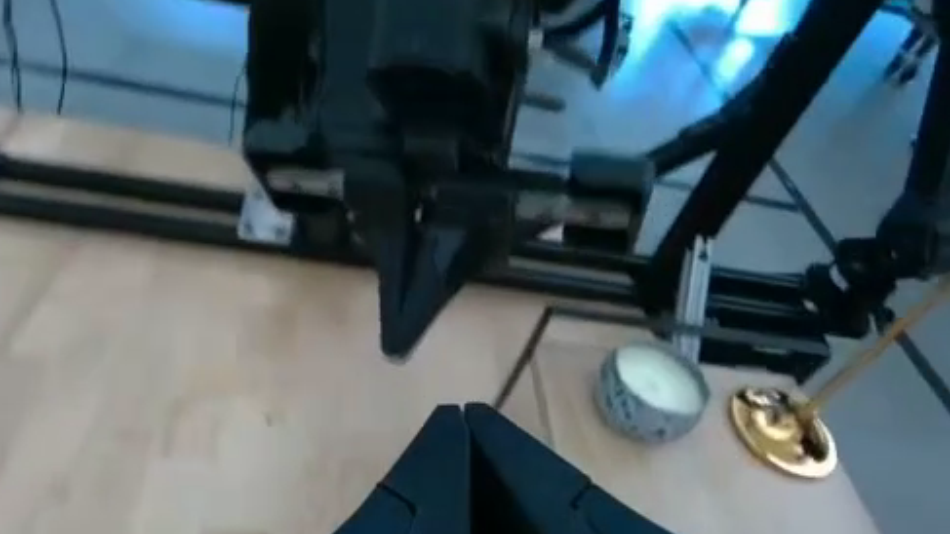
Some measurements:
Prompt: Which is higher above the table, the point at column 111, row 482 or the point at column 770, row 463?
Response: The point at column 770, row 463 is higher.

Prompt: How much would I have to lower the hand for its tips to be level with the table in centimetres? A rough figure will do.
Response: The drop is 35 centimetres.

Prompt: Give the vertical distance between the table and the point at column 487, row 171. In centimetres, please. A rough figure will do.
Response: It's 30 centimetres up.

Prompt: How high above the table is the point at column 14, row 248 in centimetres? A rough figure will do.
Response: It's 0 centimetres up.

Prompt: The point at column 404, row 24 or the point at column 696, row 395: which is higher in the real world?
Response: The point at column 404, row 24 is higher.

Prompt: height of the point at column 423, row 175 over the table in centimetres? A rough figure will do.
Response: Its height is 29 centimetres.

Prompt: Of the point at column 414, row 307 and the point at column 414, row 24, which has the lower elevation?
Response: The point at column 414, row 307 is lower.

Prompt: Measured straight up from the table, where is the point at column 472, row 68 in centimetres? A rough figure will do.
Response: Its height is 34 centimetres.

